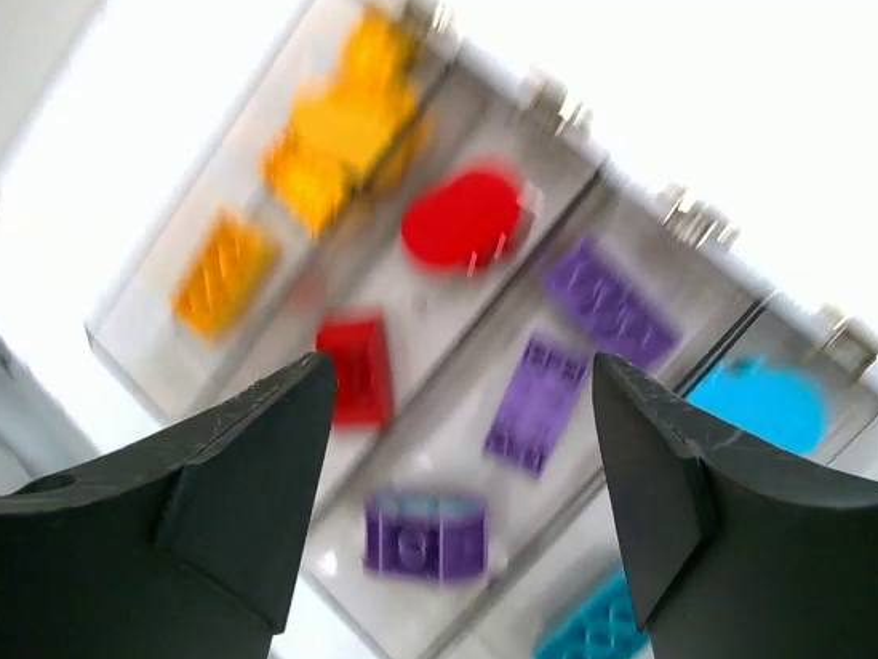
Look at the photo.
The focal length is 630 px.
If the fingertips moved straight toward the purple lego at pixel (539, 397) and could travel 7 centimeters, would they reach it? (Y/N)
N
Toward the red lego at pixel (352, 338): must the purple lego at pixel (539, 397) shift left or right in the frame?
left
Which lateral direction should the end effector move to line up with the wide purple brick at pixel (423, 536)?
left
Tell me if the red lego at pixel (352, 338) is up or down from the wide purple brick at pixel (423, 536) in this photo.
up
